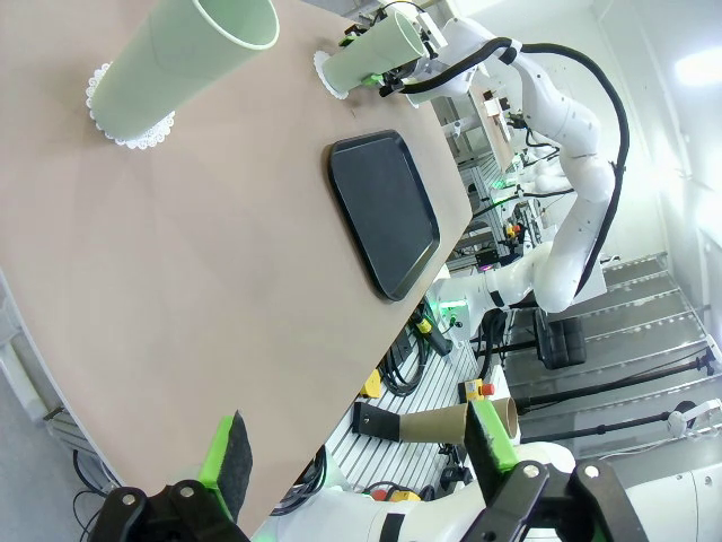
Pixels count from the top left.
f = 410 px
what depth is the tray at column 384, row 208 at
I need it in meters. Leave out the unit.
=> 0.695
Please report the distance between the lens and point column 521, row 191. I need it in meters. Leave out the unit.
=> 2.707
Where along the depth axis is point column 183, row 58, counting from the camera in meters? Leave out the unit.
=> 0.220
